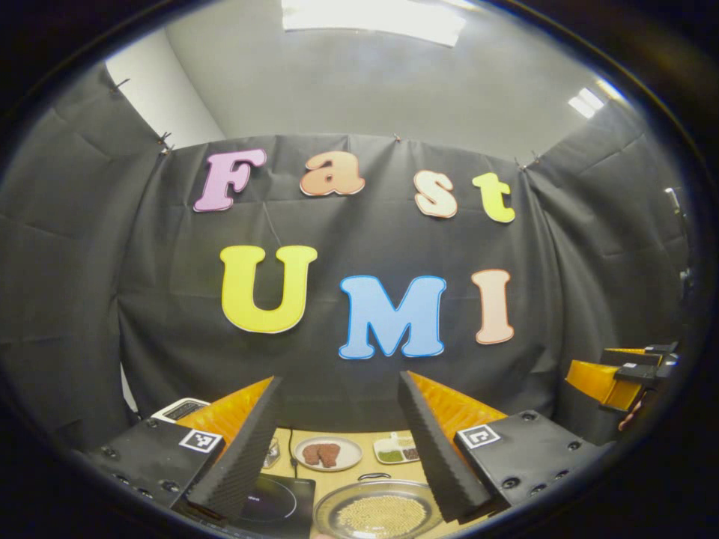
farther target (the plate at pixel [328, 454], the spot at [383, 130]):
spot at [383, 130]
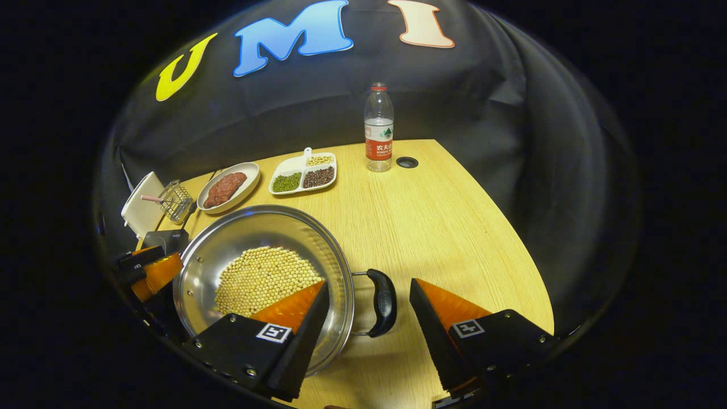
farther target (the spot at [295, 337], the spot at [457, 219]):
spot at [457, 219]
